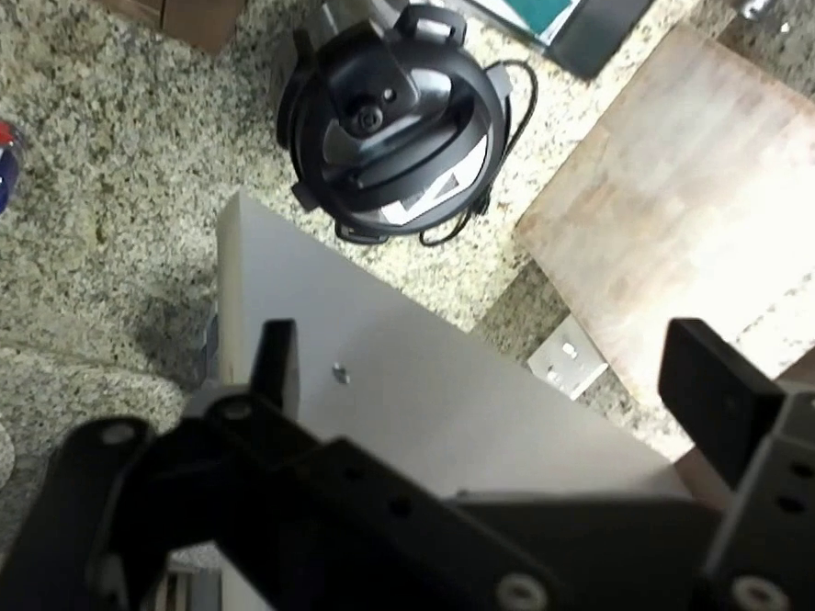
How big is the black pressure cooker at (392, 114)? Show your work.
Physical size ~ 25.5 cm
Opposite edges: (335, 229), (446, 7)
Size in pixels = sqrt((446 - 335)**2 + (229 - 7)**2) = 248 px
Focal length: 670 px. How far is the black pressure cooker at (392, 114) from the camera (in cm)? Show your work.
Depth = focal length * physical size / size in pixels = 670 * 25.5 / 248 = 68.9 cm
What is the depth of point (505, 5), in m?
1.03
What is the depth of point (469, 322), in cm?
124.8
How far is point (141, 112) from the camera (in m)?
0.88
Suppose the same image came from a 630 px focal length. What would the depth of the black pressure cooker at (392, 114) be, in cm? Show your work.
Depth = focal length * physical size / size in pixels = 630 * 25.5 / 248 = 64.8 cm
